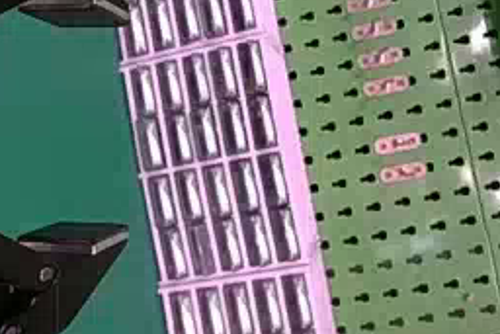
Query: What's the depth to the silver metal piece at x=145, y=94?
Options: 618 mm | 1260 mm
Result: 618 mm
